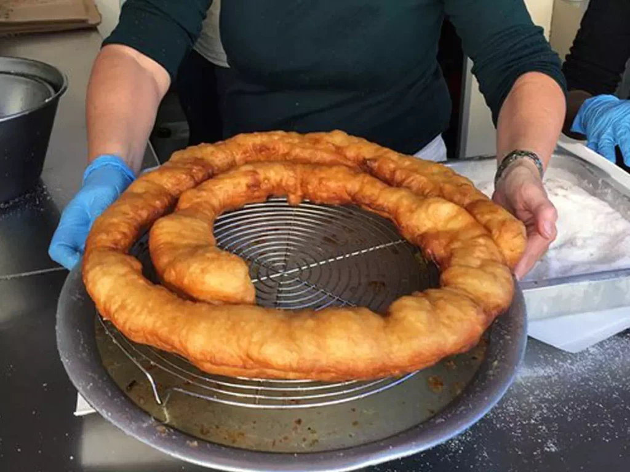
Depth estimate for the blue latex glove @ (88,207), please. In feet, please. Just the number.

4.9

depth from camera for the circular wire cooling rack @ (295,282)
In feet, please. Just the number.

4.3

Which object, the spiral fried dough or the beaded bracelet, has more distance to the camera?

beaded bracelet

